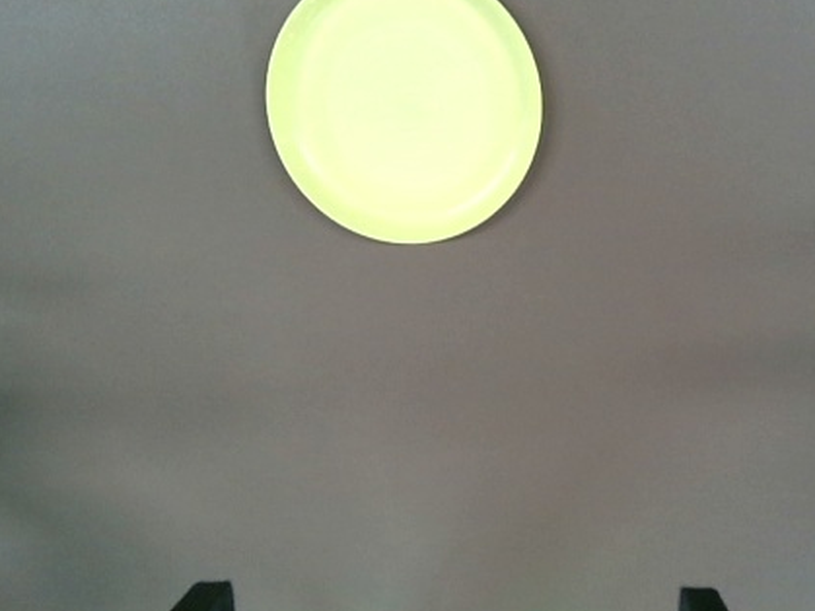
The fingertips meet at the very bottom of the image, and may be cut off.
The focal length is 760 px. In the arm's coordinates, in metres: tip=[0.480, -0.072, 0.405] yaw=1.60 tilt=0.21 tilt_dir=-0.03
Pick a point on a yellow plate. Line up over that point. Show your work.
Yellow plate: at (403, 76)
Where the gripper would land: (500, 231)
Gap right in the image ≈ -0.064 m
Gap up in the image ≈ 0.109 m
Image right, in the arm's axes = (cos(yaw), sin(yaw)) = (cos(1.60), sin(1.60)) = (-0.029, 1.000)
Image up, in the arm's axes = (-sin(yaw), cos(yaw)) = (-1.000, -0.029)
Move = gap right * image right + gap up * image up = -0.064 * (-0.029, 1.000) + 0.109 * (-1.000, -0.029) = (-0.107, -0.067) m
Target = tip + move = (0.480, -0.072) + (-0.107, -0.067) = (0.373, -0.139) m
Length of the move = sqrt((-0.107)^2 + (-0.067)^2) = 0.126 m
Lined up already (within 0.02 m)? 0.126 >= 0.02, so no
